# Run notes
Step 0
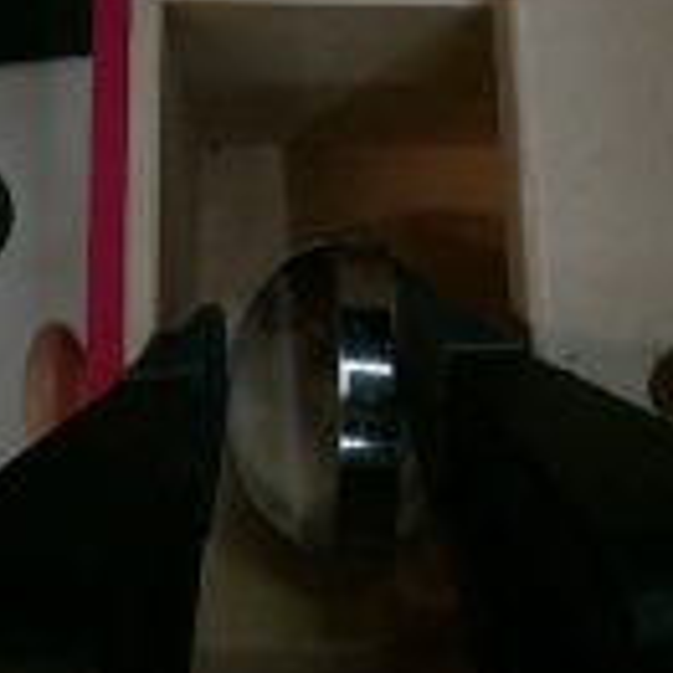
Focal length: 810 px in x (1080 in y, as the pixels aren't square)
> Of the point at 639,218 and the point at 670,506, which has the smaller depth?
The point at 670,506.
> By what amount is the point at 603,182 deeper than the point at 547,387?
21 millimetres.
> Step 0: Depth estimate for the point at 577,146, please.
127 millimetres.
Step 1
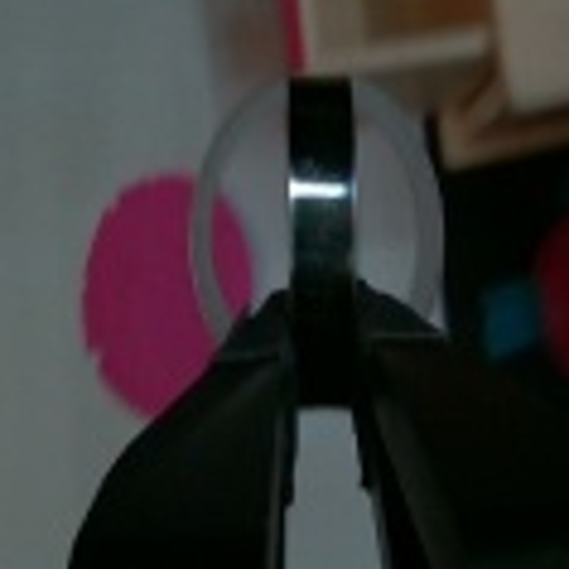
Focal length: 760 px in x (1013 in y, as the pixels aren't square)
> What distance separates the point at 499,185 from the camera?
377 millimetres.
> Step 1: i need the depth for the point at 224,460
85 millimetres.
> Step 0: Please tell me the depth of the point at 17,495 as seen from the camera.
84 millimetres.
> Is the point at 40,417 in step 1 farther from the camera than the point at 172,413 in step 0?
Yep.
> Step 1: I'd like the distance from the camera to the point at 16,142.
361 millimetres.
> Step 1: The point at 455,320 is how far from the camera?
373 millimetres.
